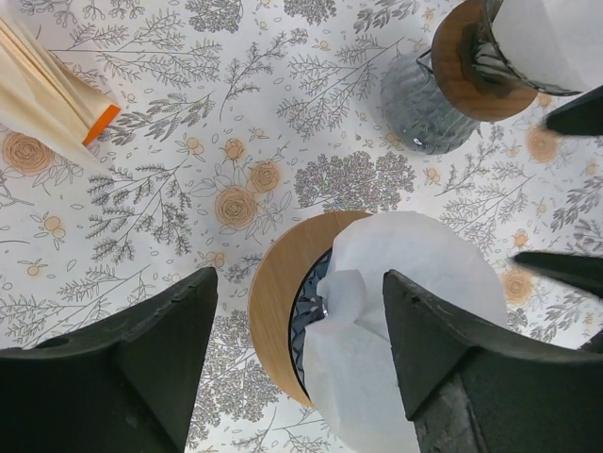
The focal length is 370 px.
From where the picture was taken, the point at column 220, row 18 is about 14.0 in away.
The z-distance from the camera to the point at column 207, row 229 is 13.5 in.
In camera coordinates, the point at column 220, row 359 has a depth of 13.4 in.
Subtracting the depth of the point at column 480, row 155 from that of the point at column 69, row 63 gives -3.6 in.
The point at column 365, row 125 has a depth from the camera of 15.1 in.
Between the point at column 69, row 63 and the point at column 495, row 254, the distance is 18.5 in.
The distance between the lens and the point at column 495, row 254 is 16.2 in.
